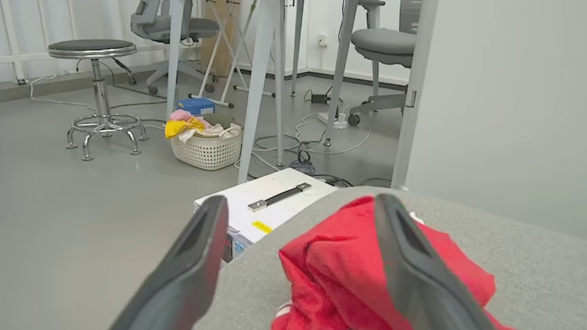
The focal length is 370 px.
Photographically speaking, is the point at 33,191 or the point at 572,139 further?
the point at 33,191

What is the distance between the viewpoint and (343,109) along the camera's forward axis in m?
2.365

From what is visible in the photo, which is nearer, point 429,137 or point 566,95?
point 566,95

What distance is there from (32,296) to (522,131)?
114.4cm

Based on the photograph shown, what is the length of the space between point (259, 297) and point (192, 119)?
1.295 m

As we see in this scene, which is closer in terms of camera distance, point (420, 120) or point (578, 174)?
point (578, 174)

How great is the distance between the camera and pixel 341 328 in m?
0.271

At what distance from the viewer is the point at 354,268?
24.7 cm

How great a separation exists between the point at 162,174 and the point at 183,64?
1589mm

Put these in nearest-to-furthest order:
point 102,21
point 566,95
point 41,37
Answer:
point 566,95
point 41,37
point 102,21

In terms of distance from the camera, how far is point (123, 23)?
2974mm

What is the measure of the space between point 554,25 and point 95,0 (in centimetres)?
304.3

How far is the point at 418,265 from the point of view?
78 mm

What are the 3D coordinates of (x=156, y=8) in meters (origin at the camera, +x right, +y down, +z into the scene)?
(-0.923, -1.055, 2.502)

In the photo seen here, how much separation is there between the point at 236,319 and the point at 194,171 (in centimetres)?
128.6

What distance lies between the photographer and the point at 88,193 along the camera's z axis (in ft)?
4.479

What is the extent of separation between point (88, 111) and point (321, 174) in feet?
5.701

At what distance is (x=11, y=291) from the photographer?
884mm

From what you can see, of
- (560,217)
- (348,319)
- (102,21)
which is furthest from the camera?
(102,21)

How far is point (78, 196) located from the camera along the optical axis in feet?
4.437

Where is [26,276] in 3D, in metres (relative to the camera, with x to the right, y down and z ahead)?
(-0.714, 0.297, 0.938)

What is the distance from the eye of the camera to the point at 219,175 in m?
1.491

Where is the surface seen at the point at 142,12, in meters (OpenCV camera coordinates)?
(-1.057, -1.066, 2.587)
